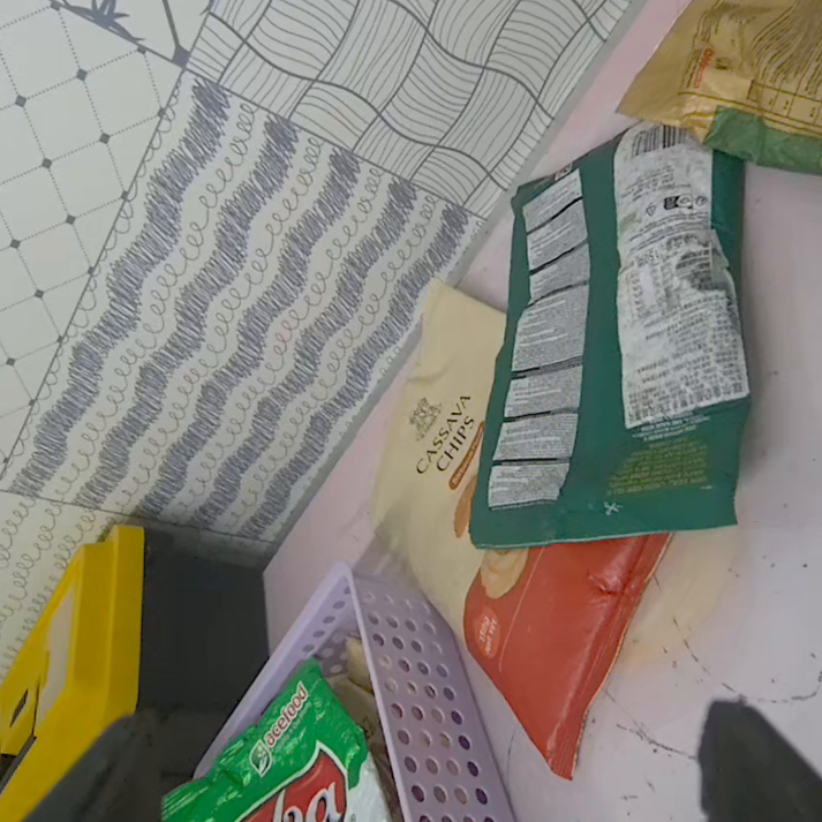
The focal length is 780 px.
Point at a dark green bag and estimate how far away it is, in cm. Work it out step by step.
Location: (623, 322)
Edge pixels: (600, 539), (650, 125)
Span in pixels = √((650 - 600)² + (539 - 125)²) = 417 px
Real span ≈ 23.6 cm
Depth = focal length · real span / span in pixels = 780 · 23.6 / 417 = 44.1 cm
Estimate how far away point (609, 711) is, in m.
0.416
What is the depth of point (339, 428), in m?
0.779
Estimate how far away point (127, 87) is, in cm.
56.0
